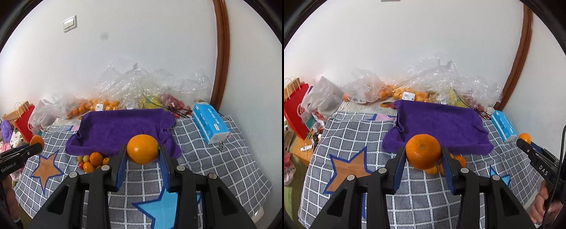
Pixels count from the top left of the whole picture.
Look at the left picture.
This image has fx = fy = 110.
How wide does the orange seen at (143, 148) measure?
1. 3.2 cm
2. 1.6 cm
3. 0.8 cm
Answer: 1
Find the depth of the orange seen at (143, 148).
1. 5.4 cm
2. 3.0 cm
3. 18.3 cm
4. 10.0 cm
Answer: 4
